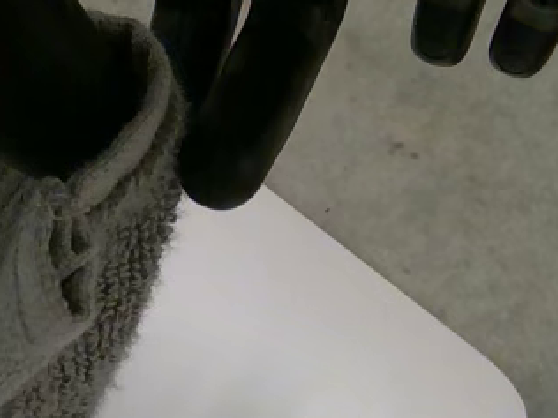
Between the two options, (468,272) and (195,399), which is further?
(468,272)

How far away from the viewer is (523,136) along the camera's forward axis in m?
0.62

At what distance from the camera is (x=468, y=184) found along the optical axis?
64.6 cm

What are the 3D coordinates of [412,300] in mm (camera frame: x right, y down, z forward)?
(127, 89, 677)

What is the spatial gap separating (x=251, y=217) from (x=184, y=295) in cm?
17.0

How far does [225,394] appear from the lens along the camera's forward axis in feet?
1.28

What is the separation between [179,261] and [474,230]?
0.30 meters

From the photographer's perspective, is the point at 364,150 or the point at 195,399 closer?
the point at 195,399

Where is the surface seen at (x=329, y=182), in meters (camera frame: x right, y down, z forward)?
(0.047, -0.024, 0.678)

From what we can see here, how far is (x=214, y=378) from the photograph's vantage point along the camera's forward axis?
0.40 meters

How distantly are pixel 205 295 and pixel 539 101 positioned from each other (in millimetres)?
340

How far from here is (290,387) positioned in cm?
43.6

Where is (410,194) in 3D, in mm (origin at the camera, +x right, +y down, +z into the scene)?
(121, -12, 662)

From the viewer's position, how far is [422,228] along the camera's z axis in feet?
2.19

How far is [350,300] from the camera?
59.5 centimetres

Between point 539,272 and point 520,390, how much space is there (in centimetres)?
12.2

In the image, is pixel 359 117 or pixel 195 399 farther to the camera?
pixel 359 117

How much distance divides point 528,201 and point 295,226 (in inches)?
8.17

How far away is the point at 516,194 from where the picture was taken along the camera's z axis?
0.64m

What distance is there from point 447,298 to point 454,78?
0.21 metres

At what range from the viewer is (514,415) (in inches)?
24.05
